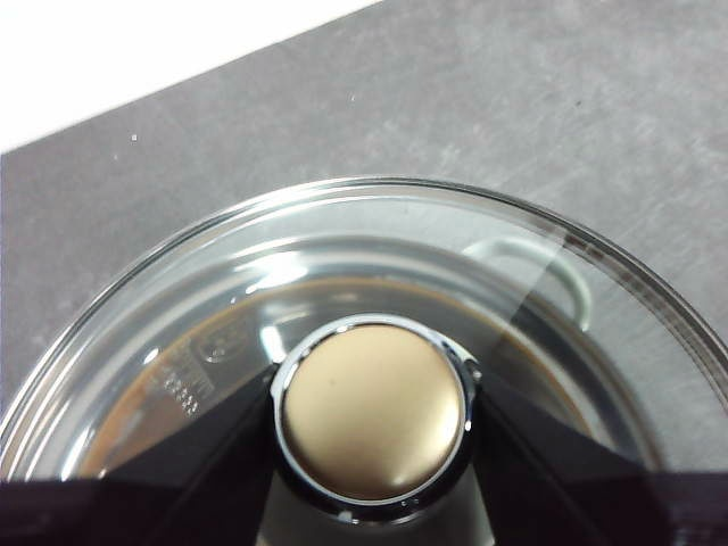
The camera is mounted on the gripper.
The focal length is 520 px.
- The point at [631, 89] and the knob: which one is nearer to the camera? Return JSON.
- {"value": "knob"}
- Guess how far the point at [5, 348] is from the lens. I need it in centimeters. Return JSON.
- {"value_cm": 37.6}
- Depth-wise, the point at [625, 289] or the point at [150, 234]: which comes first? Return JSON.
- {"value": "point at [625, 289]"}
